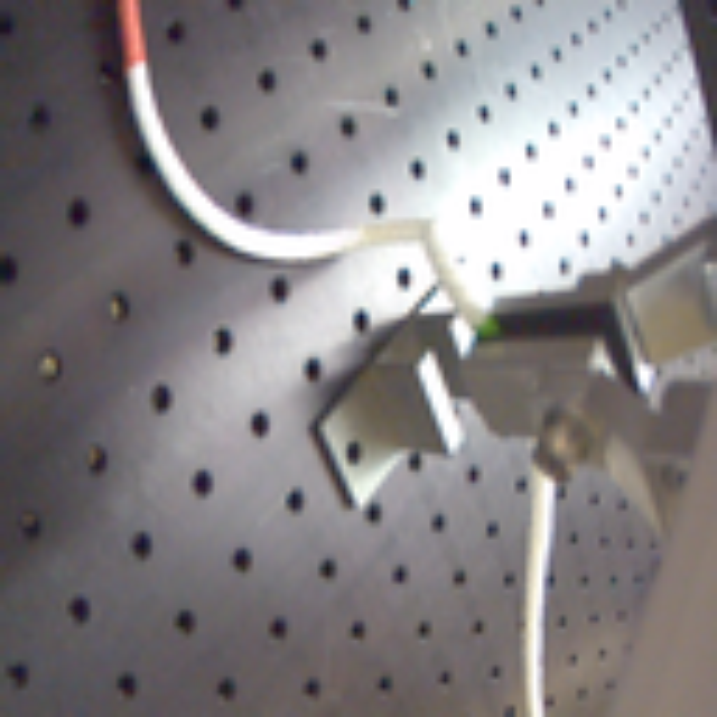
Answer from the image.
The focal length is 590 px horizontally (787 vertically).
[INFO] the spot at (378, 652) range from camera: 0.23 m.
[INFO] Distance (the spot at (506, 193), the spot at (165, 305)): 0.17 m.
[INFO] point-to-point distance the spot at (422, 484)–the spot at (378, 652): 0.05 m.
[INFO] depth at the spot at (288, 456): 0.20 m.
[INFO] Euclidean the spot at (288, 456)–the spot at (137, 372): 0.06 m.
